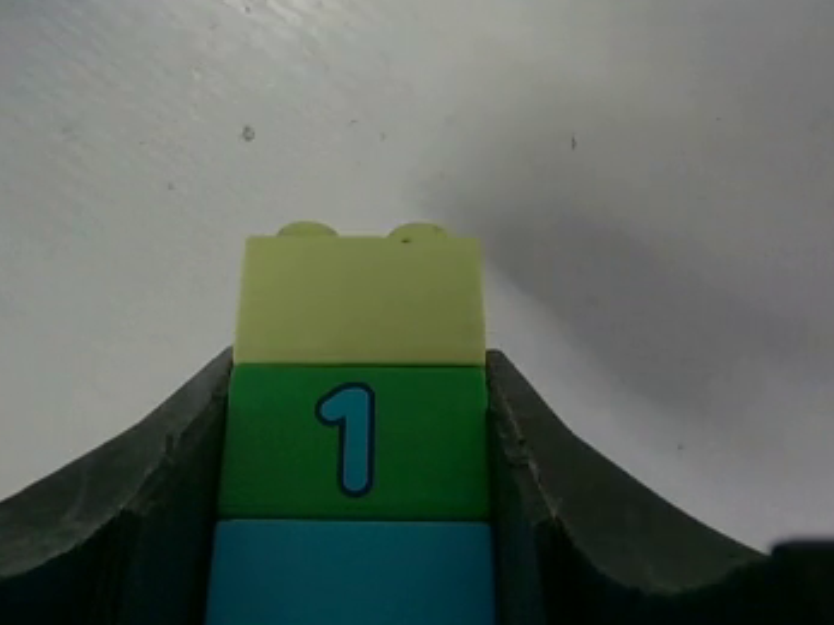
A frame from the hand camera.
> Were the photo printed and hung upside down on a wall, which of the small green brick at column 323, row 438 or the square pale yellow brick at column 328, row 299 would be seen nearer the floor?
The square pale yellow brick
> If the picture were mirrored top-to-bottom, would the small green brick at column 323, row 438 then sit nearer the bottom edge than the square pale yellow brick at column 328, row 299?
No
